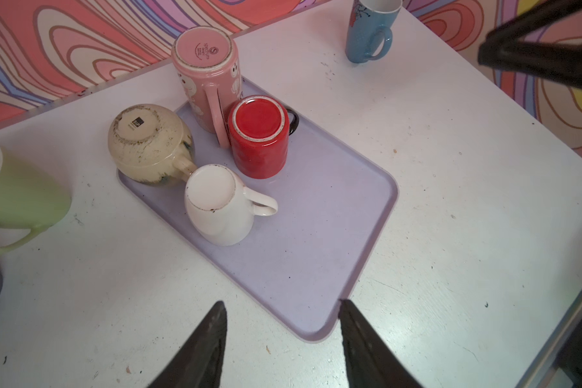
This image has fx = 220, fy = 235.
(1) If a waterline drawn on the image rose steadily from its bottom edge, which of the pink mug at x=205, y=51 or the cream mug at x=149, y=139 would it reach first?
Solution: the cream mug
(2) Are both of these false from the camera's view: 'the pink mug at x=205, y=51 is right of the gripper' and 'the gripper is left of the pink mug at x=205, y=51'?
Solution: yes
